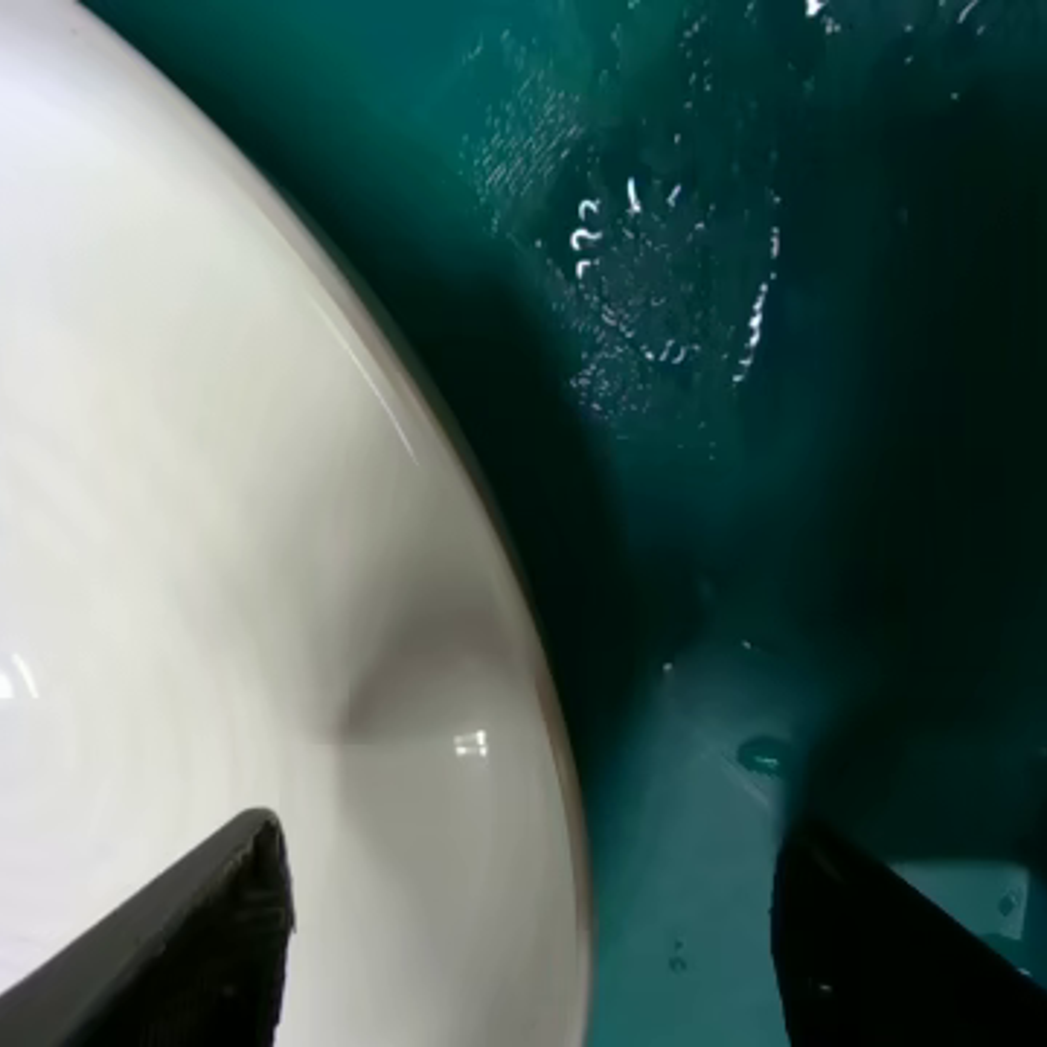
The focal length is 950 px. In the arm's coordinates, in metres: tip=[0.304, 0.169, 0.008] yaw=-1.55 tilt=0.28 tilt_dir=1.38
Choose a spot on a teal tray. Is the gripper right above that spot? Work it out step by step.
Teal tray: at (914, 301)
Going straight down, the gripper lands at: (554, 795)
Gap right in the image ≈ 0.030 m
Gap up in the image ≈ 0.055 m
Image right, in the arm's axes = (cos(yaw), sin(yaw)) = (cos(-1.55), sin(-1.55)) = (0.021, -1.000)
Image up, in the arm's axes = (-sin(yaw), cos(yaw)) = (1.000, 0.021)
Move = gap right * image right + gap up * image up = 0.030 * (0.021, -1.000) + 0.055 * (1.000, 0.021) = (0.056, -0.029) m
Goal = tip + move = (0.304, 0.169) + (0.056, -0.029) = (0.360, 0.140) m
Distance to move = sqrt(0.056^2 + (-0.029)^2) = 0.063 m
Lined up (within 0.02 m)? 0.063 >= 0.02, so no
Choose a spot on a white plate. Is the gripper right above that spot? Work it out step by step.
White plate: at (42, 495)
Going straight down, the gripper lands at: (554, 795)
Gap right in the image ≈ -0.063 m
Gap up in the image ≈ 0.028 m
Image right, in the arm's axes = (cos(yaw), sin(yaw)) = (cos(-1.55), sin(-1.55)) = (0.021, -1.000)
Image up, in the arm's axes = (-sin(yaw), cos(yaw)) = (1.000, 0.021)
Move = gap right * image right + gap up * image up = -0.063 * (0.021, -1.000) + 0.028 * (1.000, 0.021) = (0.027, 0.064) m
Goal = tip + move = (0.304, 0.169) + (0.027, 0.064) = (0.331, 0.233) m
Distance to move = sqrt(0.027^2 + 0.064^2) = 0.069 m
Lined up (within 0.02 m)? 0.069 >= 0.02, so no
